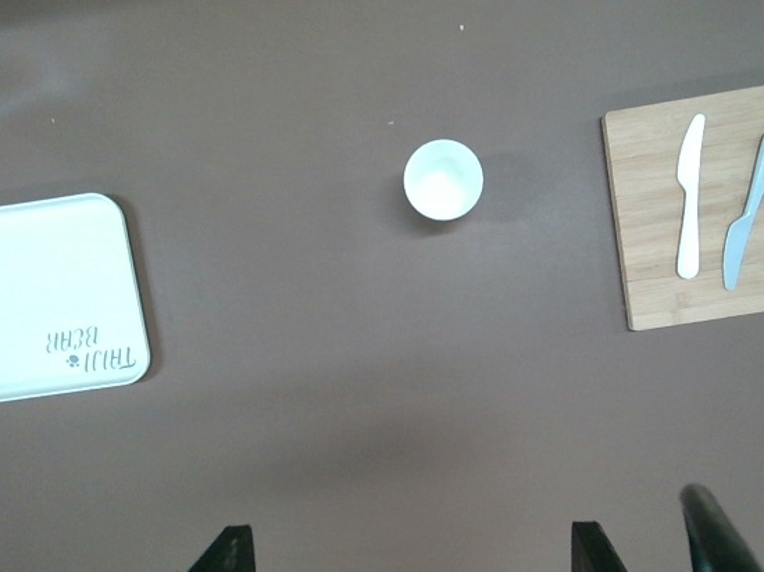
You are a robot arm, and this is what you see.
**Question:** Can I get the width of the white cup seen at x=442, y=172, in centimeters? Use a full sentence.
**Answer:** The white cup seen at x=442, y=172 measures 8 centimeters across.

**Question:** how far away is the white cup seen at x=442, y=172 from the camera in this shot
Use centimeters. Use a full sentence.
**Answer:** The range from the camera to the white cup seen at x=442, y=172 is 55 centimeters.

